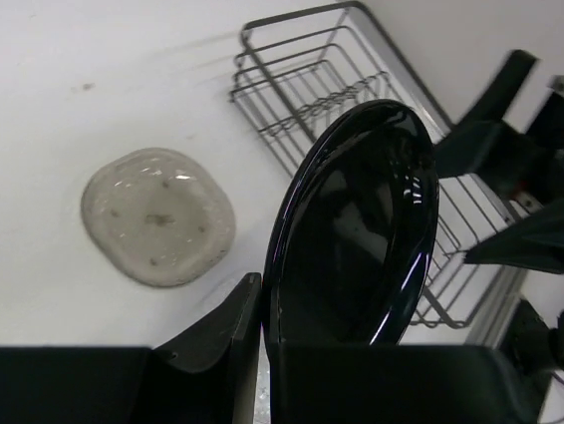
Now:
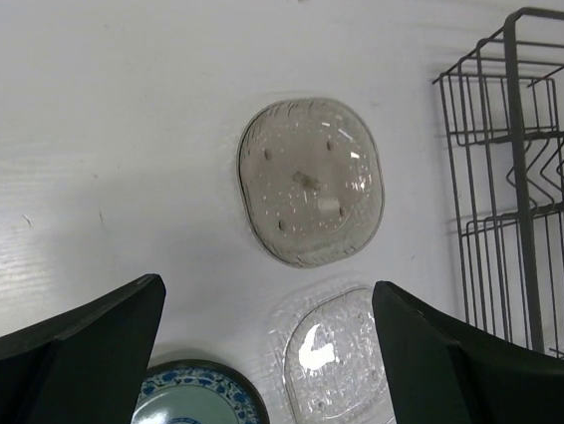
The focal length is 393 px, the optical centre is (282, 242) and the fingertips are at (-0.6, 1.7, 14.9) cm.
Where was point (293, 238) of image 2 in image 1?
[168, 267]
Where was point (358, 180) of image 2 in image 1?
[202, 199]
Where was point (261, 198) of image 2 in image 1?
[124, 249]
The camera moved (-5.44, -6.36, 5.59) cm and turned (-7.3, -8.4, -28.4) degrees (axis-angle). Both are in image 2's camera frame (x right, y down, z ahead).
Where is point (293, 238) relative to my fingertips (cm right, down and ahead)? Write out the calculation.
Same point in image 1: (168, 267)
Lens distortion: small
Without the rotation = (168, 267) rotated by (7.3, 8.4, 28.4) degrees = (239, 177)
Disparity in y = 177 - 238 = -61 px
Pixels from centre = 177 - 242 = -65 px
Depth = (focal length * move down - pixels from centre * move ahead) / disparity = (393 * (-6.36) - (-65) * 5.59) / (-61) = (-2499.48 - (-363.35)) / (-61) = -2136.13 / (-61) = 35.0 cm
Right of the camera = (x - centre x) * depth / focal length = (293 - 282) * 35.0 / 393 = 1.0 cm
Down from the camera = (y - centre y) * depth / focal length = (238 - 242) * 35.0 / 393 = -0.4 cm
Offset = (right, down, depth) - fingertips = (1.0, -0.4, 35.0) - (-0.6, 1.7, 14.9) = (1.6, -2.1, 20.1) cm
Between the fingers? no
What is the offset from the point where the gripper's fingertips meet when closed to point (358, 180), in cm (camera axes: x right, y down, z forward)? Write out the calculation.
Same point in image 1: (202, 199)
Lens distortion: small
Without the rotation = (202, 199) rotated by (7.3, 8.4, 28.4) degrees = (300, 131)
Disparity in x = 300 - 358 = -58 px
Pixels from centre = 300 - 282 = 18 px
Depth = (focal length * move right - pixels from centre * move ahead) / disparity = (393 * (-5.44) - 18 * 5.59) / (-58) = (-2137.92 - 100.62) / (-58) = -2238.54 / (-58) = 38.6 cm
Right of the camera = (x - centre x) * depth / focal length = (358 - 282) * 38.6 / 393 = 7.5 cm
Down from the camera = (y - centre y) * depth / focal length = (180 - 242) * 38.6 / 393 = -6.1 cm
Offset = (right, down, depth) - fingertips = (7.5, -6.1, 38.6) - (-0.6, 1.7, 14.9) = (8.1, -7.8, 23.7) cm
Between the fingers? no
